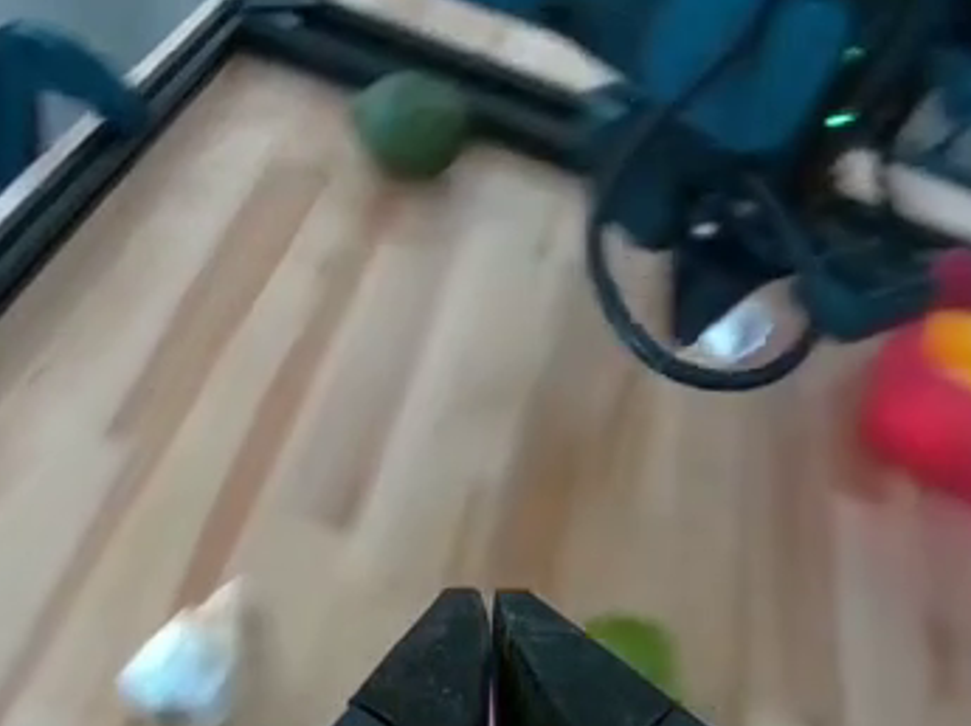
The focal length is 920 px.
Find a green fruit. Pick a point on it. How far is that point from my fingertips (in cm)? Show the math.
Where the fingertips would meet: at (495, 637), depth: about 11.0 cm
Green fruit: at (409, 113), depth: about 52.0 cm
Ahead = object depth - fingertip depth = 52.0 - 11.0 = 41.0 cm
Right of the fingertips: about -1.1 cm
Down from the fingertips: about -22.7 cm
Distance = sqrt(ahead^2 + right^2 + down^2) = sqrt(41.0^2 + (-1.1)^2 + (-22.7)^2) = 46.9 cm
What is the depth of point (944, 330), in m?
0.512
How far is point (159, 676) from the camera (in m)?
0.294
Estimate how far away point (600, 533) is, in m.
0.415
